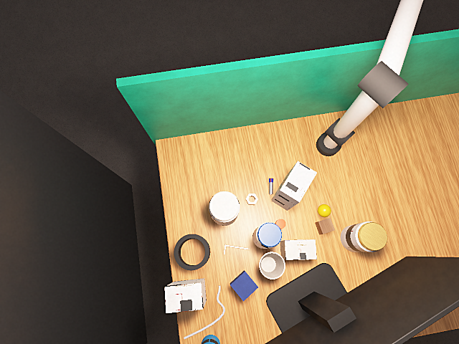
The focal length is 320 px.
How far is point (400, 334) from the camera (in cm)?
50.3
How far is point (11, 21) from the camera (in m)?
1.837
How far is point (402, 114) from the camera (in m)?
1.063
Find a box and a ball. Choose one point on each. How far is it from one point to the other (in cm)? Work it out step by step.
Box: at (294, 186), depth ≈ 82.2 cm
Ball: at (324, 210), depth ≈ 94.1 cm
Gap across the image ≈ 13.6 cm
Depth gap = 94.1 − 82.2 = 11.9 cm
Total distance = √(gap across the image² + depth gap²) = √(13.6² + 11.9²) = 18.1 cm
